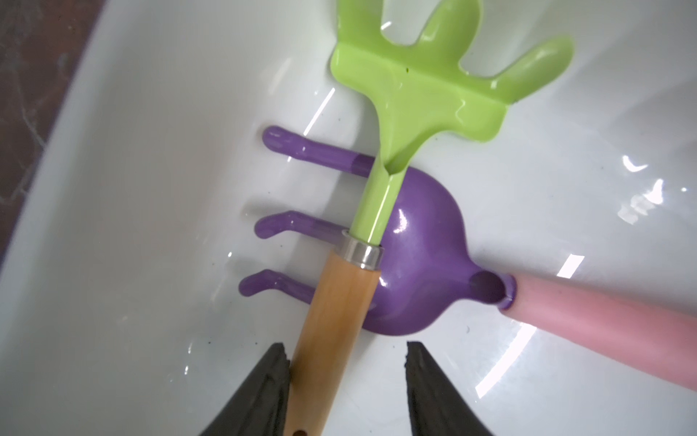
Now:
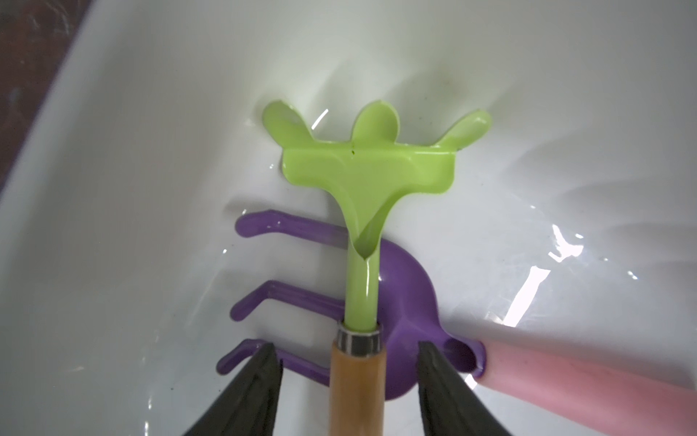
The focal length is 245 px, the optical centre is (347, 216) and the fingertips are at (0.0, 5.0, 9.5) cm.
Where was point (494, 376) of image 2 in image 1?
[524, 304]
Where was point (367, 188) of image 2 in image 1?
[411, 112]
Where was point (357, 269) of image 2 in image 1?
[378, 182]
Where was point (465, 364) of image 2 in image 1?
[492, 294]
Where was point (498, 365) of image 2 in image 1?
[530, 293]
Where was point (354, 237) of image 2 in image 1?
[384, 154]
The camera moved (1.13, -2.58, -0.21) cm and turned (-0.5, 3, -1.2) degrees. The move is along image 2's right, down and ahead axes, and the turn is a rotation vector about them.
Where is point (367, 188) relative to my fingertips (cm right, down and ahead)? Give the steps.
In image 1: (411, 112)
Lens distortion: small
Corrected for the turn = (411, 112) rotated by (0.5, -3, 1.2) degrees = (400, 112)
Parallax in y = 112 - 188 = -76 px
Pixels from centre = 112 - 216 = -104 px
Depth = (focal length * move down - pixels from centre * move ahead) / parallax = (245 * (-2.58) - (-104) * (-0.21)) / (-76) = (-632.1 - 21.84) / (-76) = -653.94 / (-76) = 8.6 cm
Right of the camera = (x - centre x) * depth / focal length = (367 - 347) * 8.6 / 245 = 0.7 cm
Down from the camera = (y - centre y) * depth / focal length = (188 - 216) * 8.6 / 245 = -1.0 cm
From the fingertips = (right, down, depth) - fingertips = (0.7, -1.0, 8.6) - (0.0, 5.0, 9.5) = (0.7, -6.0, -0.9) cm
Between the fingers? no
